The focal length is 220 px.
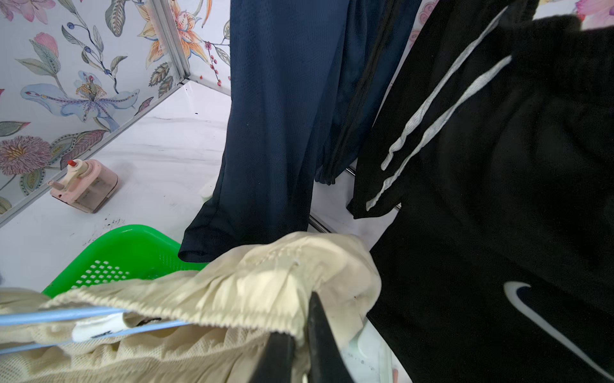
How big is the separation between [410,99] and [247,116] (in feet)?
0.809

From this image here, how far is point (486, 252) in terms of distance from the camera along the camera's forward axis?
0.179 meters

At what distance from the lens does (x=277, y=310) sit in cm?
8.1

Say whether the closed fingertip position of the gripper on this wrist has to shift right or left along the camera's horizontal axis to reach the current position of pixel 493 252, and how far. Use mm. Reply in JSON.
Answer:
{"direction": "right", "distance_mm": 154}

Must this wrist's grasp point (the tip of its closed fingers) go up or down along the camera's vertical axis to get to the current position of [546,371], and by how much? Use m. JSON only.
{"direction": "down", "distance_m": 0.063}

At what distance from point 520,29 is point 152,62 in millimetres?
803

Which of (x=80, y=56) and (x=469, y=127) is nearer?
(x=469, y=127)

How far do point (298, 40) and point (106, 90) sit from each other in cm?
68.2

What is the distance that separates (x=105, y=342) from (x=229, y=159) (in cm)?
15.7

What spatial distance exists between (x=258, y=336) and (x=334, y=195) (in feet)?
1.345

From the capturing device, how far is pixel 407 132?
11.29 inches

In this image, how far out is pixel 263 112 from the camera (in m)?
0.161

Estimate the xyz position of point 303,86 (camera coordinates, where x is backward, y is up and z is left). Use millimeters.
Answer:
(-154, 66, -2)

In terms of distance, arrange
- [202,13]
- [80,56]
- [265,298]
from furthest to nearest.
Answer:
[202,13], [80,56], [265,298]

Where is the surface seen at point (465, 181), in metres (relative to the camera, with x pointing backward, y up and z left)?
(-0.194, 0.002, -0.150)

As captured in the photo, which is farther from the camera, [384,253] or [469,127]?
[384,253]

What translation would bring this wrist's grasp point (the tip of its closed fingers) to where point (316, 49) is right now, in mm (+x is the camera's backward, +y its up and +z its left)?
(-47, 133, -10)

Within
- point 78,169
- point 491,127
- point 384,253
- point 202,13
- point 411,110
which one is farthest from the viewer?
point 202,13

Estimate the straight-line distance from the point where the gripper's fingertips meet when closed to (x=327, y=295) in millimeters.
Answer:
17

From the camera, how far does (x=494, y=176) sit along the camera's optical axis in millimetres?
165

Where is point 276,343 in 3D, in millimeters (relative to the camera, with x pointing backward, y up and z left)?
(-66, -46, 7)

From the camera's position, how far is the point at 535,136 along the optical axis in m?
0.150

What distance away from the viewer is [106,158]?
1.672ft

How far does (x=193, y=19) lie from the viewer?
0.594m

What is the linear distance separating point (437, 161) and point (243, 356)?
234 millimetres

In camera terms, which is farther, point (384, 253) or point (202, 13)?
point (202, 13)

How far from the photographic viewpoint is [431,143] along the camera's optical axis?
0.793ft
